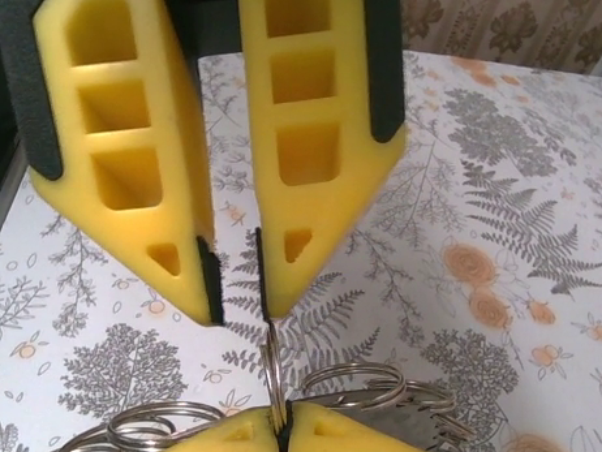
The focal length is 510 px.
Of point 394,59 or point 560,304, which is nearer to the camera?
point 394,59

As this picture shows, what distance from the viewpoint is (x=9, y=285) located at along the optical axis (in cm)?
28.4

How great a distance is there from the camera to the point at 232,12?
0.123 meters

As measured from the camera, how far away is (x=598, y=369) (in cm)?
33.0

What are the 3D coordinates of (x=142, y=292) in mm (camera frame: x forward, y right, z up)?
(300, -95, -40)

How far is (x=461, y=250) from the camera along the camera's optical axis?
15.20 inches

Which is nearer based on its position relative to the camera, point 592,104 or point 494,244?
point 494,244

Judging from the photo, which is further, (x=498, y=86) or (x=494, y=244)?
(x=498, y=86)

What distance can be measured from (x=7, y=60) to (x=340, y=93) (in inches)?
2.15

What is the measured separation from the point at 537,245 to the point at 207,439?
0.389 metres

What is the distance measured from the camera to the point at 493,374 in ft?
1.016

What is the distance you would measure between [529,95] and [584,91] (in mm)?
97

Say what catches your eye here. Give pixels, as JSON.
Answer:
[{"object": "thin steel split ring", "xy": [275, 377]}]

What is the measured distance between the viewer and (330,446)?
73 mm

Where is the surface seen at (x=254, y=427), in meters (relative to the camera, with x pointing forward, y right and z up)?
(0.080, -0.007, -0.032)

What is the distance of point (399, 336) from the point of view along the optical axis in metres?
0.315

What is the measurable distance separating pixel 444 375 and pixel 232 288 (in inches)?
5.41

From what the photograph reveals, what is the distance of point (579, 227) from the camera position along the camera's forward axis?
0.438 metres
